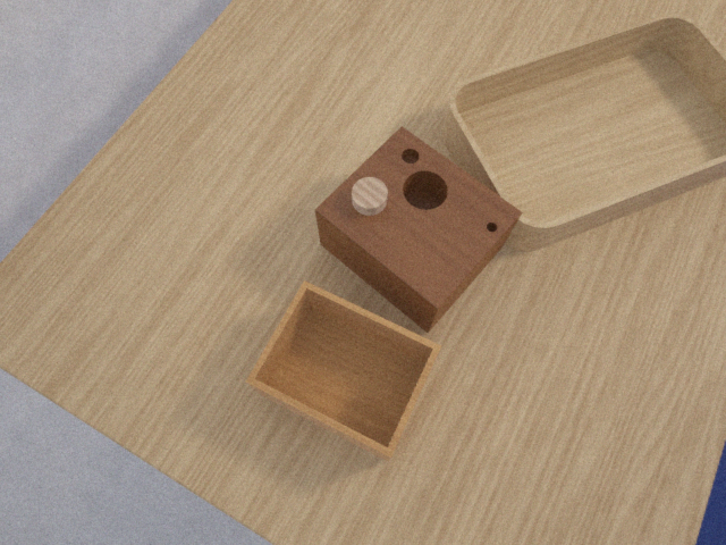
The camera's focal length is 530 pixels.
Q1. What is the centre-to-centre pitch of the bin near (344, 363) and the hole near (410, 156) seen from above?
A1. 200 millimetres

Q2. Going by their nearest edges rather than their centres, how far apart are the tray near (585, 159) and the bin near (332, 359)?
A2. 144 millimetres

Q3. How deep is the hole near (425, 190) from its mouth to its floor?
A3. 37 millimetres

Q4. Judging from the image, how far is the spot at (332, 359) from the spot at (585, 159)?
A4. 346 millimetres

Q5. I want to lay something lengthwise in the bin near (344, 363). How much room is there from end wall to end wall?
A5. 119 millimetres

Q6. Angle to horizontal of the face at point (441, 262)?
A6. 0°

